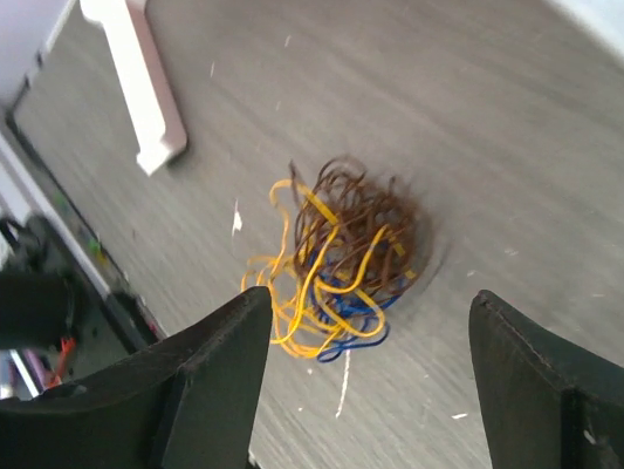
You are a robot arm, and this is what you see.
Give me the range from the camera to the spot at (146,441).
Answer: Around 74 millimetres
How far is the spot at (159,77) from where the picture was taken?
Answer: Around 407 millimetres
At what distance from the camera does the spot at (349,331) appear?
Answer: Around 276 millimetres
